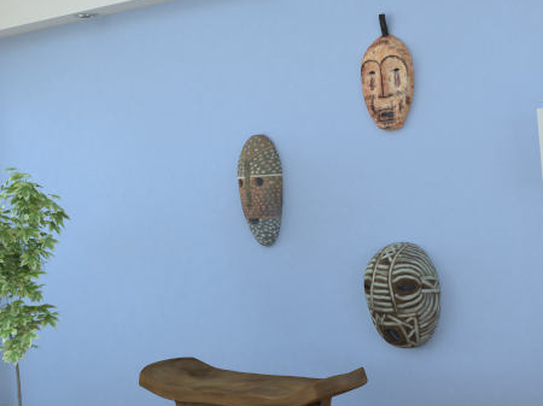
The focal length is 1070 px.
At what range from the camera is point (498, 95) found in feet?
14.0

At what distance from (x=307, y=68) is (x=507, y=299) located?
1.43m

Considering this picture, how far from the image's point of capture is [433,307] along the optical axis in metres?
4.53

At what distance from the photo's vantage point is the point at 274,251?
5.15 m

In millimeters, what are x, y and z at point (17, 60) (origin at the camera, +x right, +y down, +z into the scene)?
(-1456, -825, 6338)

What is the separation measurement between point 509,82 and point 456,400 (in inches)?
54.1

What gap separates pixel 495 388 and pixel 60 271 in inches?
111

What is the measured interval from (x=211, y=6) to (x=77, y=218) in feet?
5.02

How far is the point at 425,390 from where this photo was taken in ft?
15.2

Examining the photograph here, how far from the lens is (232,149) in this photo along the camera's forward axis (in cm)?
528

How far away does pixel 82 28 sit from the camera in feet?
19.5

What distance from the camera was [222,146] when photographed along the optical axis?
210 inches

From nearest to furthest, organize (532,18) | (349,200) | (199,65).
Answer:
(532,18) < (349,200) < (199,65)

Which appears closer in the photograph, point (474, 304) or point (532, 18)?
point (532, 18)

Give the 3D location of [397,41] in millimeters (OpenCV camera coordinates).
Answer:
(542, -697, 4563)

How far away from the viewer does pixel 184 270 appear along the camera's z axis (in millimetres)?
5570

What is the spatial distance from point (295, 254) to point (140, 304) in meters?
1.12

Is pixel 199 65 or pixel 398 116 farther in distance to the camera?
pixel 199 65

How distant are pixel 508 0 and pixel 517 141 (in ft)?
1.87

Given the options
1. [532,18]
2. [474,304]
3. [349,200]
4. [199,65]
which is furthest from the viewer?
[199,65]

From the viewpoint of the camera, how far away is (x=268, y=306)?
5.21 metres

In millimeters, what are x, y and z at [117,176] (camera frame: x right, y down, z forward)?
(-817, -145, 5847)

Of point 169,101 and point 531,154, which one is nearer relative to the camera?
point 531,154
